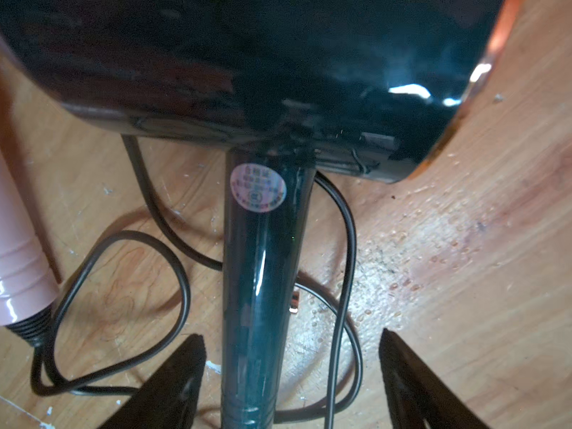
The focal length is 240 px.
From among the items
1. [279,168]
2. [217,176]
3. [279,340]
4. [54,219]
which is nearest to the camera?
[279,168]

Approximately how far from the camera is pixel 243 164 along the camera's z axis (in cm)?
7.8

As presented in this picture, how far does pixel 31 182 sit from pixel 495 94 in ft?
0.838

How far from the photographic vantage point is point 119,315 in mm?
170

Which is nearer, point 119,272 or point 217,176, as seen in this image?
point 217,176

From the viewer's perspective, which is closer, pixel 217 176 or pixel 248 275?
pixel 248 275

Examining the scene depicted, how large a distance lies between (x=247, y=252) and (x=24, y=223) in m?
0.143

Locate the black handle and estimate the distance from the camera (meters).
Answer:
(261, 277), 0.091 meters

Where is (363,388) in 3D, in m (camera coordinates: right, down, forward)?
(0.052, 0.108, 0.161)

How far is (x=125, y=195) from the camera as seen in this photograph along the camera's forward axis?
144 millimetres

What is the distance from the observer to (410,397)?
7.6 centimetres

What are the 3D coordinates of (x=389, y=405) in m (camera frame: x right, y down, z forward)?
(0.040, 0.068, 0.092)

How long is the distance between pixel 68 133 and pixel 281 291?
0.475 ft

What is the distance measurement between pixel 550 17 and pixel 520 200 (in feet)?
0.241

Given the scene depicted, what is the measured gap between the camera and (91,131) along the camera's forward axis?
13.5 centimetres

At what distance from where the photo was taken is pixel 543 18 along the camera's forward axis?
0.312 feet

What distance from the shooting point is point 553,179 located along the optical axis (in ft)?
0.365

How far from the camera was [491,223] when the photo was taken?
0.396 ft
